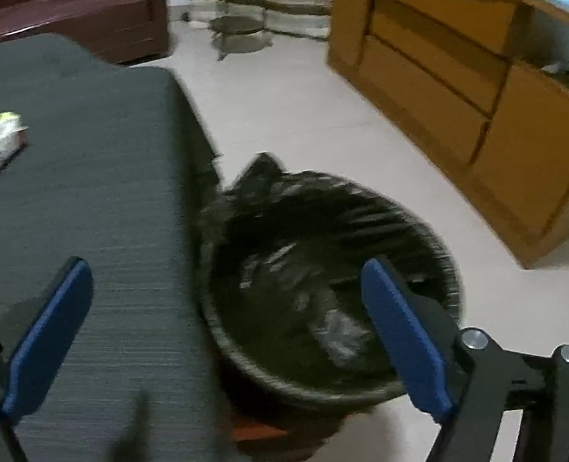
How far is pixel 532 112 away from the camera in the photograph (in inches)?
29.57

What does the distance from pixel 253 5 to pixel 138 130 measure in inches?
72.29

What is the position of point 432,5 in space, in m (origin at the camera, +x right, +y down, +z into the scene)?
(0.455, -0.621, 0.910)

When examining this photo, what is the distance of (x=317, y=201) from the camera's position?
1.241 ft

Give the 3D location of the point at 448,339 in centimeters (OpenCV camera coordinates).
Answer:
(3.8, 2.6, 8.0)

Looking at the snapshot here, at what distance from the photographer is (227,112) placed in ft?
4.352

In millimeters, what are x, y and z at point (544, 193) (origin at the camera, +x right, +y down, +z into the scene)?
(650, -58, 790)

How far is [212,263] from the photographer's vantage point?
0.305 metres

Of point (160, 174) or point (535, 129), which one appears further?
point (535, 129)

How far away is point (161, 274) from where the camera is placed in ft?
0.581

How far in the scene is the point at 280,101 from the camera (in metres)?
1.407

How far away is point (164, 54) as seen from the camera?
161.2cm

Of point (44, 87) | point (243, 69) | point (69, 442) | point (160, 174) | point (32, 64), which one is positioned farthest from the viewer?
point (243, 69)

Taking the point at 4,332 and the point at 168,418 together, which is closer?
the point at 4,332

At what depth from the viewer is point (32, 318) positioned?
7.3 cm

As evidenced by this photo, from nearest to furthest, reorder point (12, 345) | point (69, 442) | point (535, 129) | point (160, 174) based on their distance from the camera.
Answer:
point (12, 345)
point (69, 442)
point (160, 174)
point (535, 129)

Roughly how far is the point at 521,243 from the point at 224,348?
0.953 metres

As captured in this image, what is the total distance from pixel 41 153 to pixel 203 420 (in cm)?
21.2

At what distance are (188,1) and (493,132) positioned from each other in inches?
72.72

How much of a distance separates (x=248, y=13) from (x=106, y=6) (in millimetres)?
778

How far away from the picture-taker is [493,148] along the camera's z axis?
919 mm

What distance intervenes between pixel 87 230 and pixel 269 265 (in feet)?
0.716

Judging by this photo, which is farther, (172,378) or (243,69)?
(243,69)
